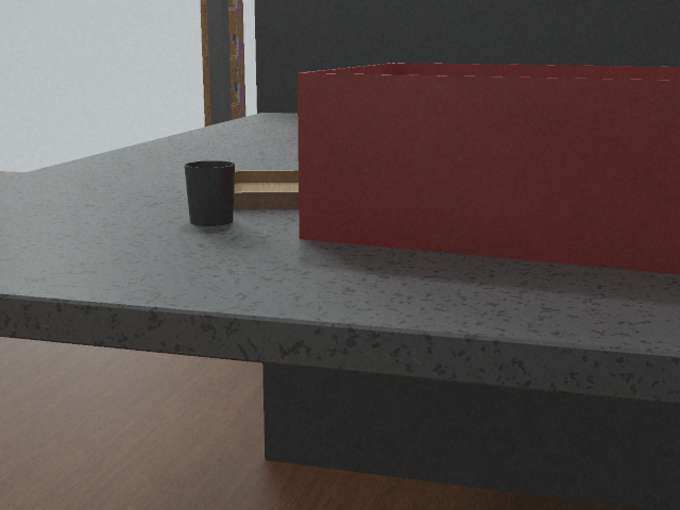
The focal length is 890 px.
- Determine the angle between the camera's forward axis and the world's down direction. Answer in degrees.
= 76
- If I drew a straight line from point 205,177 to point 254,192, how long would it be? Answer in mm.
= 91
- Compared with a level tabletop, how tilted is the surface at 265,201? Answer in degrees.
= 90
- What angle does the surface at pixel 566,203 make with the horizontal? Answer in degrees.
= 90
